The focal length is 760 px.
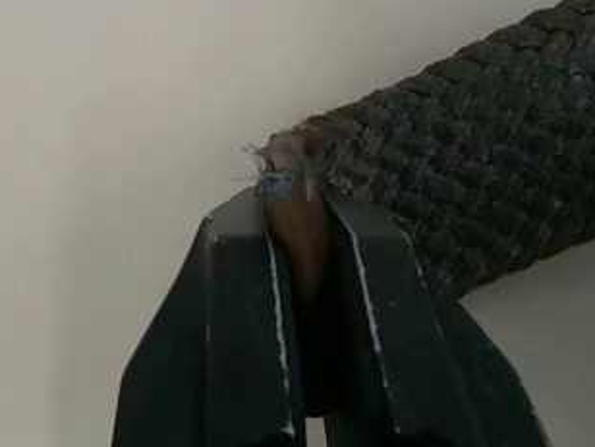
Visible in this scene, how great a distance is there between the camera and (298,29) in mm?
122

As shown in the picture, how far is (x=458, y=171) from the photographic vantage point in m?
0.112

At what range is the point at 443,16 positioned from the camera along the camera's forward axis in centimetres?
11.3

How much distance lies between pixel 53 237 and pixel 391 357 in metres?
0.077

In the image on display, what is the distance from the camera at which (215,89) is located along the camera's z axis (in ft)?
0.403

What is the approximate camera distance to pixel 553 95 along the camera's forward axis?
0.112 m

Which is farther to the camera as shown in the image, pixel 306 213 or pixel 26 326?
pixel 26 326

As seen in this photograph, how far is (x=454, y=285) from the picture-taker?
0.108 m

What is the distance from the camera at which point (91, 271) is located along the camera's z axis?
0.119 metres

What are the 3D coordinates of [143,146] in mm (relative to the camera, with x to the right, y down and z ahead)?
(-26, -13, 124)

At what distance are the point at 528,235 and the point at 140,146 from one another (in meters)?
0.062

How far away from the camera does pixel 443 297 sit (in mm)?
72

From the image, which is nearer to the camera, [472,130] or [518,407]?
[518,407]

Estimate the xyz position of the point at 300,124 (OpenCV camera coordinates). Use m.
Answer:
(0.000, -0.015, 0.114)

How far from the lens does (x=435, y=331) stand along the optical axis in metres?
0.067

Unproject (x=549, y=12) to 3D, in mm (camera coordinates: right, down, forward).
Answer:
(38, -32, 116)

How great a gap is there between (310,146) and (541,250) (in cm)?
3.6

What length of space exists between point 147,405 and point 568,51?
0.083 meters

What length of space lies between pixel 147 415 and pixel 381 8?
0.078m

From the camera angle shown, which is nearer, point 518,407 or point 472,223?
point 518,407
